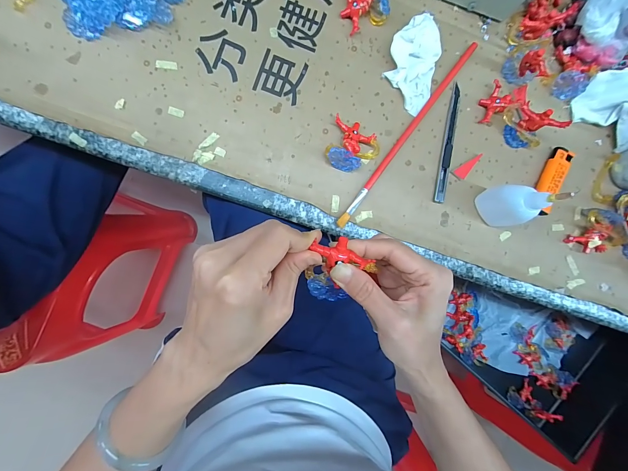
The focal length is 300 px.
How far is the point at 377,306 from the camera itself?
0.678 ft

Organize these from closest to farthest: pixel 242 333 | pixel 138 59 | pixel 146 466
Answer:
1. pixel 242 333
2. pixel 146 466
3. pixel 138 59

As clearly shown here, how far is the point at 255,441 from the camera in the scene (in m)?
0.285

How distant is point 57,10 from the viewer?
302 mm

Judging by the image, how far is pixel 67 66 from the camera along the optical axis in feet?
0.999

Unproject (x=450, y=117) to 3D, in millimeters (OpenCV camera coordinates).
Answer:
(159, -137, 342)

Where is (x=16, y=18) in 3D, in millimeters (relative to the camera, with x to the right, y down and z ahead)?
(-295, -216, 298)

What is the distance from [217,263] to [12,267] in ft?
1.452

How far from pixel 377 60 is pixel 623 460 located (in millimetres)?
803

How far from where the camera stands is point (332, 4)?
0.330 meters

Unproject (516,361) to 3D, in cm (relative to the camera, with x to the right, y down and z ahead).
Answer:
(42.2, 26.2, 62.2)

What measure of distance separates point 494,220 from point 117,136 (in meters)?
0.413

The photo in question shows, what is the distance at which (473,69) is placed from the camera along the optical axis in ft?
1.141

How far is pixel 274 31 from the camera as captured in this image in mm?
324

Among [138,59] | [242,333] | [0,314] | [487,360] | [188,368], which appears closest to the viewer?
[242,333]

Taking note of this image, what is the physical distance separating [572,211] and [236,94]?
1.376 feet

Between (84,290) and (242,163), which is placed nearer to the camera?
(242,163)

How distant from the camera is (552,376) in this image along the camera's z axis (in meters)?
0.617

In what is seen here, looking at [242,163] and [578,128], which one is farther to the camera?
[578,128]

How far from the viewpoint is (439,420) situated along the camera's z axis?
251mm

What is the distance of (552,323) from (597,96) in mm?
465

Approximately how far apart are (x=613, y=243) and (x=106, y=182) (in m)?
0.713

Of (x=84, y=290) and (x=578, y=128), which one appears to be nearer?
(x=578, y=128)
